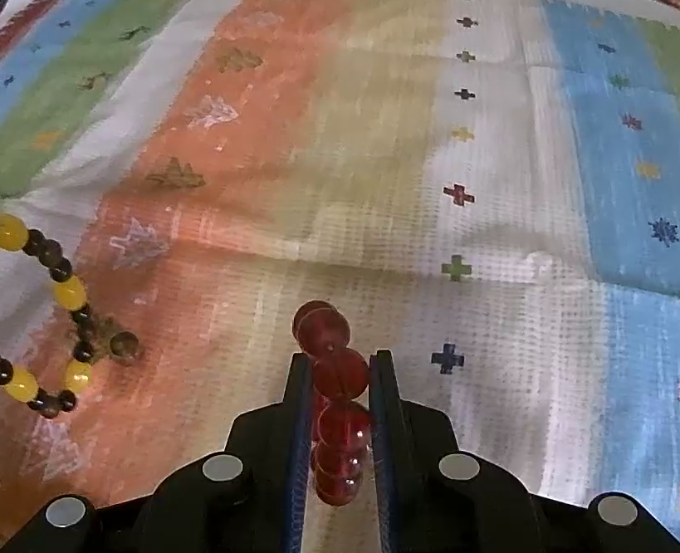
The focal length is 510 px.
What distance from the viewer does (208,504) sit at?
7.2cm

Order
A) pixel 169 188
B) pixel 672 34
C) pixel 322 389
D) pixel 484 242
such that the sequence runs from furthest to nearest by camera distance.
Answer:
pixel 672 34 → pixel 169 188 → pixel 484 242 → pixel 322 389

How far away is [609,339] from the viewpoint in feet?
0.794

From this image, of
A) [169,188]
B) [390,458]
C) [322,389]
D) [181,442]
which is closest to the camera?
[390,458]

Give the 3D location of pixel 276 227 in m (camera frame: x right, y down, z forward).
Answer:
(-0.038, -0.029, 0.302)

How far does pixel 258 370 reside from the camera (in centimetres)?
25.4

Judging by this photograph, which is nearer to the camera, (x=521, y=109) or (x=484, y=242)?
(x=484, y=242)

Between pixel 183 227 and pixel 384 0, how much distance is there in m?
0.325

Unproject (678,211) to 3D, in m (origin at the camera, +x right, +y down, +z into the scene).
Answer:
(0.234, -0.042, 0.295)

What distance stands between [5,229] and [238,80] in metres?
0.296

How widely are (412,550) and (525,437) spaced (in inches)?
6.92

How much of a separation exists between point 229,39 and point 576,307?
373 mm

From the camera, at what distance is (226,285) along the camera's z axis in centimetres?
28.3

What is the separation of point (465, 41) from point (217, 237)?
0.287 meters

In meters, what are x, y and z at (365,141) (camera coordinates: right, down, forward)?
(0.018, -0.093, 0.343)

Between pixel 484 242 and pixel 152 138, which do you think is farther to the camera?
pixel 152 138

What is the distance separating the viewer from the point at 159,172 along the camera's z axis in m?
0.338

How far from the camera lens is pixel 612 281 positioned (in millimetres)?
266

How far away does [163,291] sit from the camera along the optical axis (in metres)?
0.282

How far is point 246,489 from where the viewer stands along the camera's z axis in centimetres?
7.7

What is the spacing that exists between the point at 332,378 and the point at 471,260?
17.5 centimetres

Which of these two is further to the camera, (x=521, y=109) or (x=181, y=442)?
(x=521, y=109)

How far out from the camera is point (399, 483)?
0.079 m
